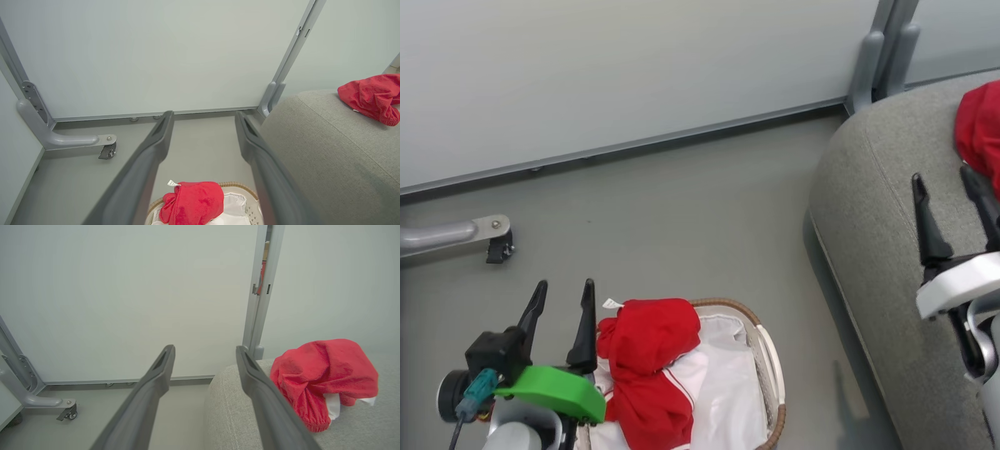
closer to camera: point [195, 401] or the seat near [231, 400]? the seat near [231, 400]
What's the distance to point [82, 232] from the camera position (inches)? 17.6 in, roughly.
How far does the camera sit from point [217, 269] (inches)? Close to 21.0 in.
